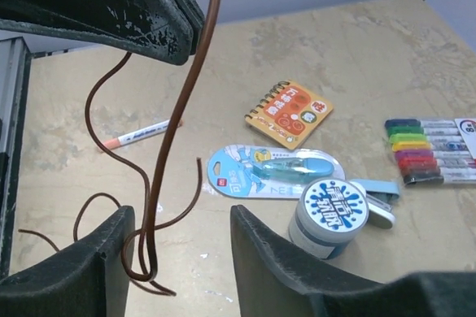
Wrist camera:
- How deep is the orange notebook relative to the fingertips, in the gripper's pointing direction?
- Around 29.5 centimetres.
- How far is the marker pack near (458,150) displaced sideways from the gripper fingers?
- 34.0 centimetres right.
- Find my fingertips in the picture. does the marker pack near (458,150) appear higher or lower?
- Higher.
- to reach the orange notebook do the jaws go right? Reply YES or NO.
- YES.
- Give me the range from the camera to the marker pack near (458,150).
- Around 43.3 centimetres.
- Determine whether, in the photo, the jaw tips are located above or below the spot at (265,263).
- Above.
